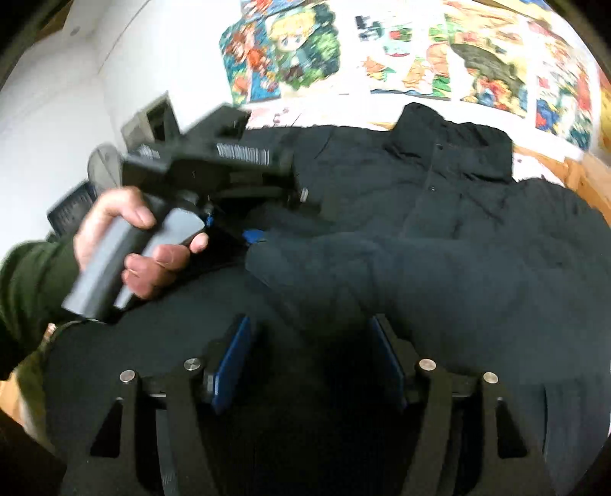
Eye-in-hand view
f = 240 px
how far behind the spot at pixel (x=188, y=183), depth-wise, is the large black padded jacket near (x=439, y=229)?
Just about 87 mm.
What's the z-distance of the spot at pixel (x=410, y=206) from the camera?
It's about 251 mm away.
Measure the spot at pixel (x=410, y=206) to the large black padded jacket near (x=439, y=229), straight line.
About 51 mm apart.
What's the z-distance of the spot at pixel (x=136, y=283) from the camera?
120 mm from the camera.
